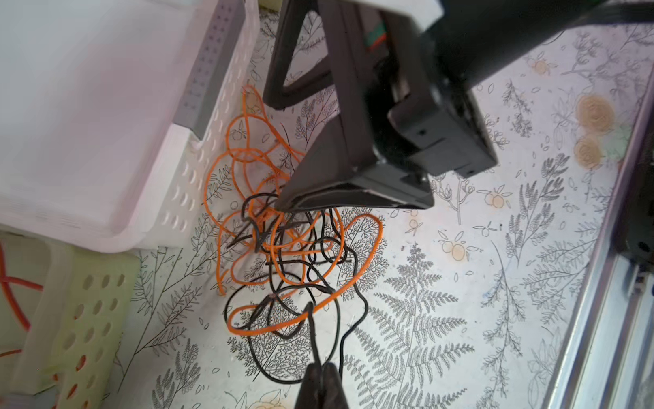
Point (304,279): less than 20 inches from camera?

Yes

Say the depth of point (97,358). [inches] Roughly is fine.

6 inches

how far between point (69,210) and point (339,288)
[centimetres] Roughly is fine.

21 centimetres

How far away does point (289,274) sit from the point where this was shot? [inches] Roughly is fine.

8 inches

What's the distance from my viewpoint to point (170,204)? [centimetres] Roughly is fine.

15 centimetres

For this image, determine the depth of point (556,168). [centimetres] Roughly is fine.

25 centimetres

